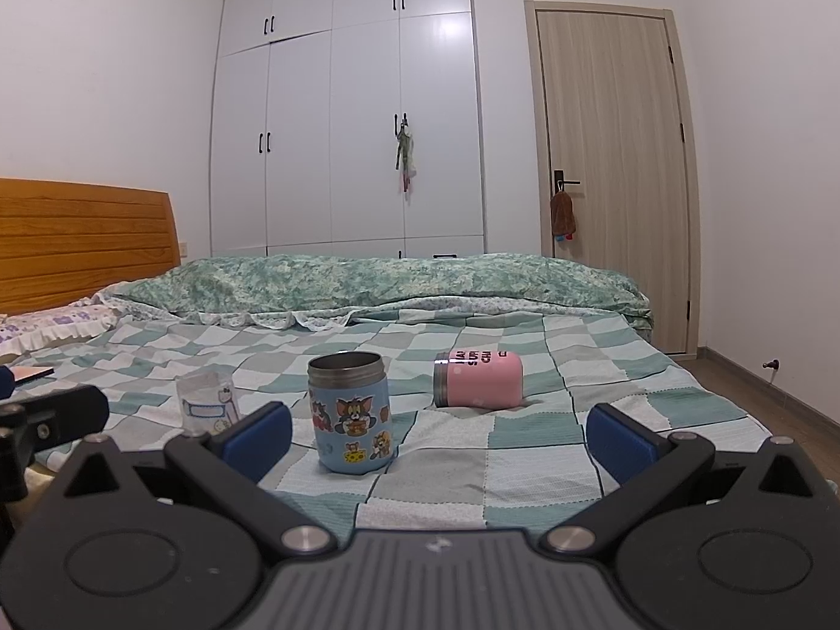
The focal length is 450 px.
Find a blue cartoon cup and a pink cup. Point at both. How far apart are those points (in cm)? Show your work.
Blue cartoon cup: pixel (350, 414), depth ≈ 40.1 cm
Pink cup: pixel (480, 381), depth ≈ 56.2 cm
Difference across the image ≈ 13.4 cm
Depth difference = 56.2 - 40.1 = 16.1 cm
Distance = √(difference across the image² + depth difference²) = √(13.4² + 16.1²) = 20.9 cm
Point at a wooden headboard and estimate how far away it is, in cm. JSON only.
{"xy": [63, 238], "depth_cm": 134.1}
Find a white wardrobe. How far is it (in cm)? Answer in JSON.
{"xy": [348, 104], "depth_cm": 239.3}
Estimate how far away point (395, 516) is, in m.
0.321
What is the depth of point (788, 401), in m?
1.400
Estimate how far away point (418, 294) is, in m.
1.218
